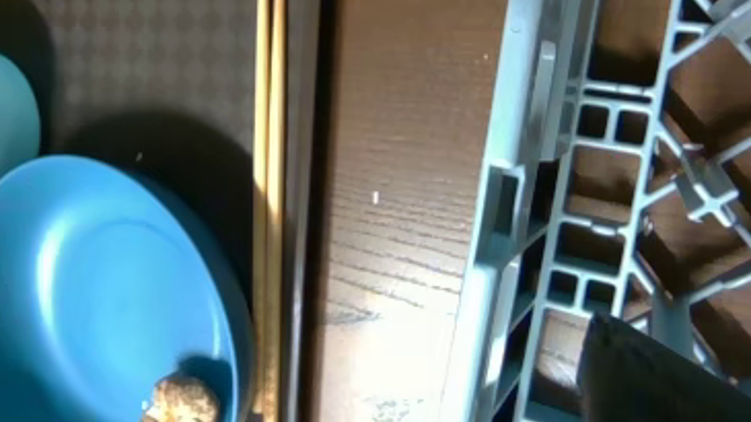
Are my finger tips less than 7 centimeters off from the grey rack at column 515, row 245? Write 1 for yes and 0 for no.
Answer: 0
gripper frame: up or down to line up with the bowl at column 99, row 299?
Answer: down
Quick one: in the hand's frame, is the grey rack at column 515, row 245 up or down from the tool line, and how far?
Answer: down: 5.1 centimeters
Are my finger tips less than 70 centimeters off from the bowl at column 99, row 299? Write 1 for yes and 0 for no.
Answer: 1
